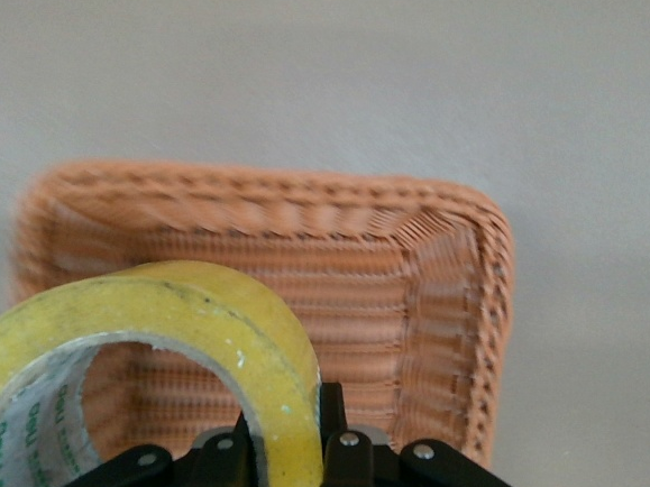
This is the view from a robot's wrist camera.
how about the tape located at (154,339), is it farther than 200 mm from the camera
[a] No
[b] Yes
a
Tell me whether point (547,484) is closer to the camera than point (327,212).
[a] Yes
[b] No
b
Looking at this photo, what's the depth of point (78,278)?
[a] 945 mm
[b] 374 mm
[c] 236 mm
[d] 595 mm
c
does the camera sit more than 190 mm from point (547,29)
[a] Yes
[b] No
a
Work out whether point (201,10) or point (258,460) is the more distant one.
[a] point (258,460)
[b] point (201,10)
b
